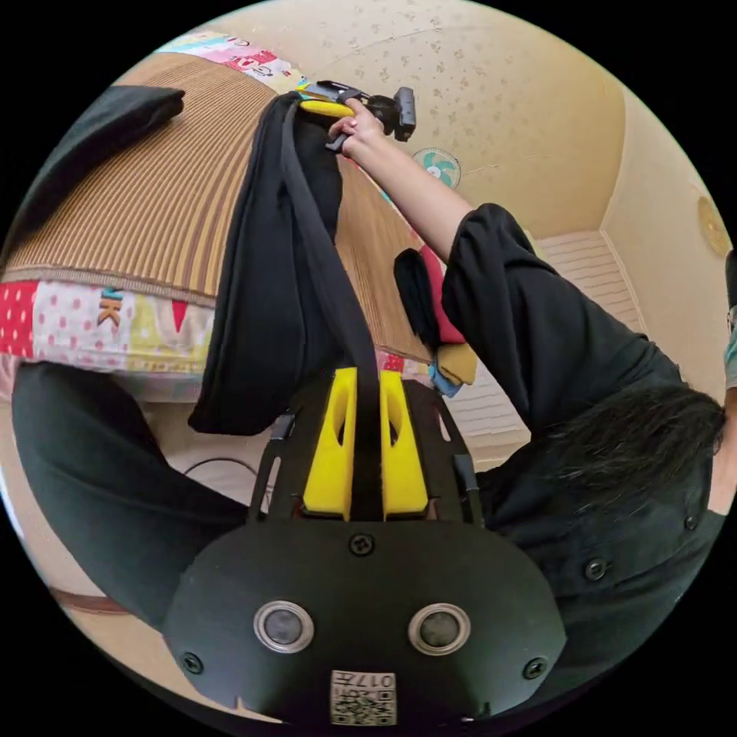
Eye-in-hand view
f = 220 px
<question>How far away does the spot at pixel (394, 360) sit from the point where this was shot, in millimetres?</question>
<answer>Estimated at 595 millimetres.</answer>
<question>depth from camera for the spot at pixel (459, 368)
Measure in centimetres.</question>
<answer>Looks like 83.4 centimetres.</answer>
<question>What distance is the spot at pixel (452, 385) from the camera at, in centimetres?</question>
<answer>I'd say 90.6 centimetres.</answer>
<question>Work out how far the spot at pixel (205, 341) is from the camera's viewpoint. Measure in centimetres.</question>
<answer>19.2 centimetres.</answer>
